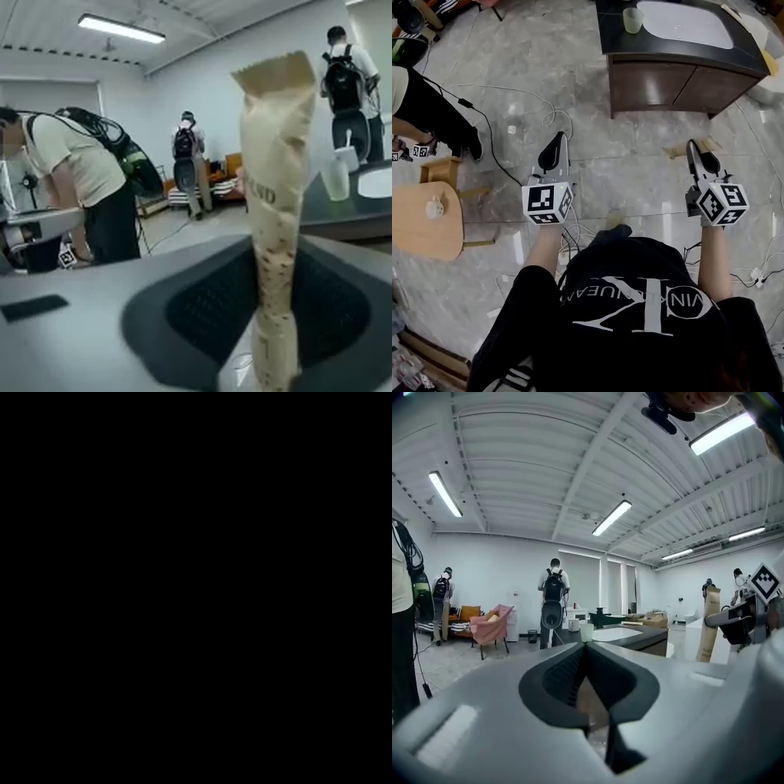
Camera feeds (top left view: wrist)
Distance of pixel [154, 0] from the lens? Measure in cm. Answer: About 213.7 cm
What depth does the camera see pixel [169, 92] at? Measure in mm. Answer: About 4323 mm
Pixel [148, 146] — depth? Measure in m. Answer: About 4.711 m
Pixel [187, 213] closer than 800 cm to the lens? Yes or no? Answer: Yes
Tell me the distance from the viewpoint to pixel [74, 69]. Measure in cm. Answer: About 351.3 cm
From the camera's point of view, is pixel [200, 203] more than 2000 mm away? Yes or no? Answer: Yes
